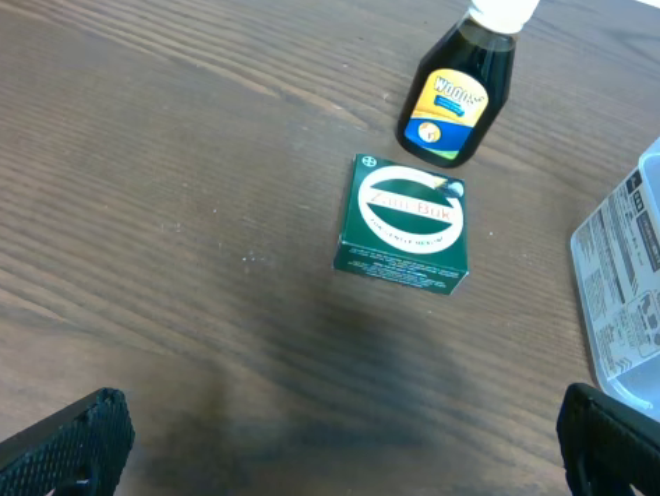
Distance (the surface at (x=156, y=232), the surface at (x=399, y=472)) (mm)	159
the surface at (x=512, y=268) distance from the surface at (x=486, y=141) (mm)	102
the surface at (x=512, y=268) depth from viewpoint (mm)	256
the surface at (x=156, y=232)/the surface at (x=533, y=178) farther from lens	surface at (x=533, y=178)
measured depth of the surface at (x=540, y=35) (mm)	409
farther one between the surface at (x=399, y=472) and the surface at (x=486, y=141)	surface at (x=486, y=141)
